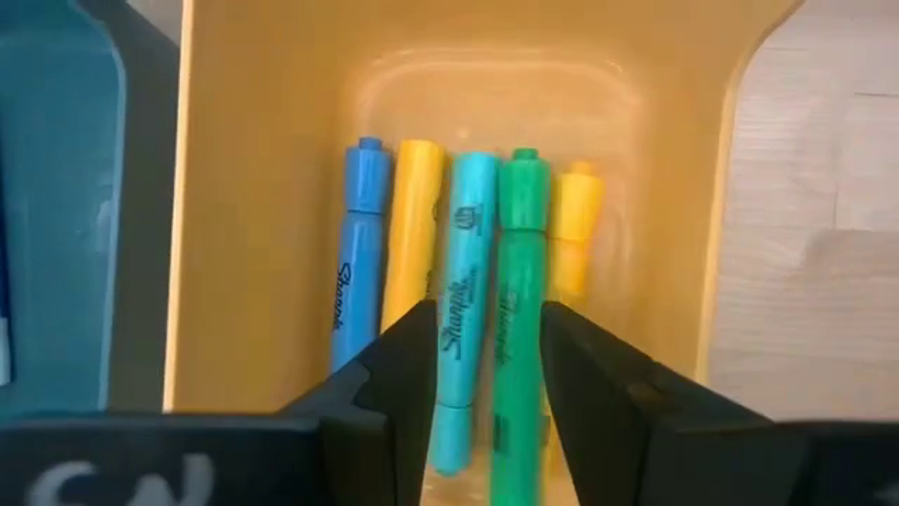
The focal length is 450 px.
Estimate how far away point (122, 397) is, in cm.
16.2
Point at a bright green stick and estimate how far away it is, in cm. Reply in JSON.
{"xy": [520, 309], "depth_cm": 15.2}
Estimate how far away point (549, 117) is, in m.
0.17
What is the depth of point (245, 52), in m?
0.13
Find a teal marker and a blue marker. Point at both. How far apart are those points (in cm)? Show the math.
Teal marker: pixel (464, 294), depth ≈ 16.0 cm
Blue marker: pixel (360, 267), depth ≈ 17.2 cm
Gap in the image plane ≈ 4.0 cm
Depth gap = 17.2 − 16.0 = 1.2 cm
Total distance = √(gap in the image plane² + depth gap²) = √(4.0² + 1.2²) = 4.2 cm
